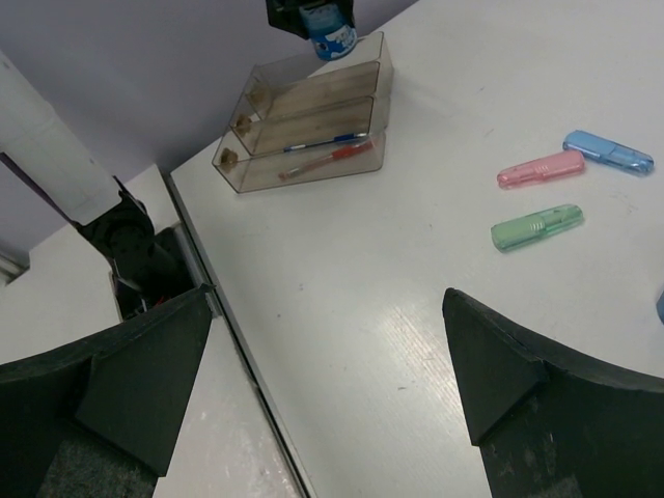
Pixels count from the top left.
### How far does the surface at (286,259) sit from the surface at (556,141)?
13.3 inches.

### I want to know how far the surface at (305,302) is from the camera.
17.7 inches.

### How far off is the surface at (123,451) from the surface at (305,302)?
14.1 inches.

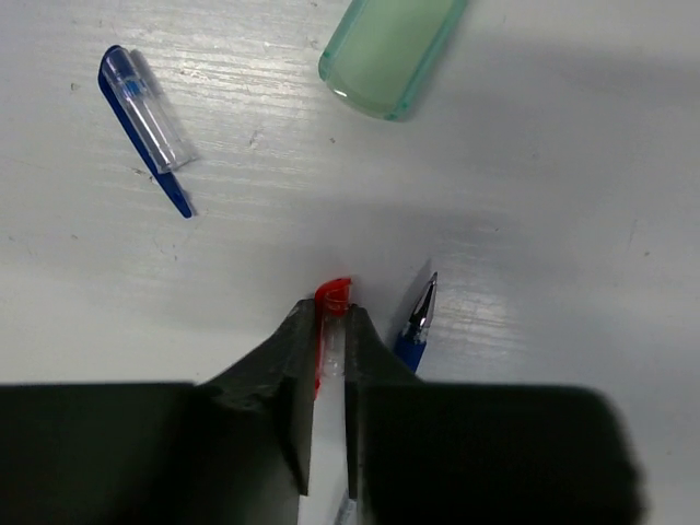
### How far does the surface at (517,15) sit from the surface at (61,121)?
5.4 inches.

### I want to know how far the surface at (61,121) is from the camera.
5.1 inches.

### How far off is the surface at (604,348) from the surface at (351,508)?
4.8 inches.

